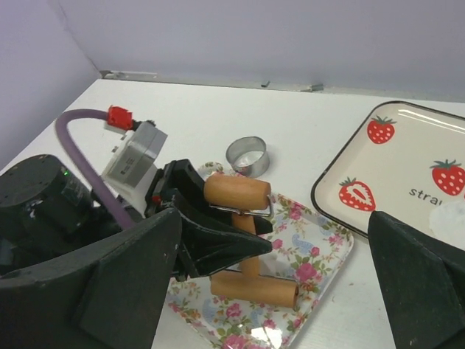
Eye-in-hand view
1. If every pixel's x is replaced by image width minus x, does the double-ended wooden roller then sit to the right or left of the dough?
right
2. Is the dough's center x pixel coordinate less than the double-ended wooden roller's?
no
